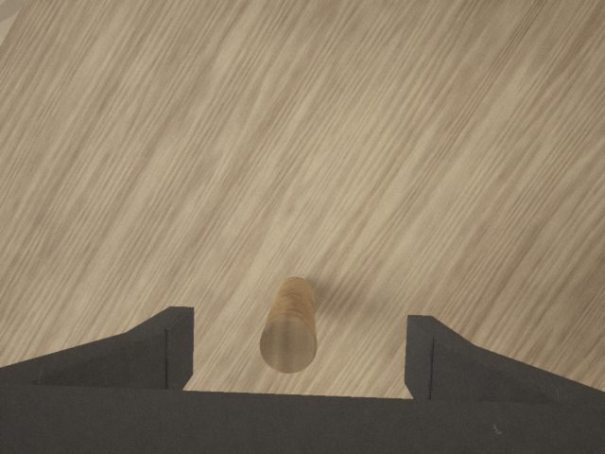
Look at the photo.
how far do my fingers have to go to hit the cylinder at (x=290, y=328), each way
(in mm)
Left 4 mm, up 1 mm, forward 11 mm
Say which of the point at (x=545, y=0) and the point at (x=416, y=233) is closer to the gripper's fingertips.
The point at (x=416, y=233)
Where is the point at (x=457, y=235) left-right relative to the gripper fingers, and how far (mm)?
Right 93 mm
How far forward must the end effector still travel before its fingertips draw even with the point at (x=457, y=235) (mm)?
84 mm
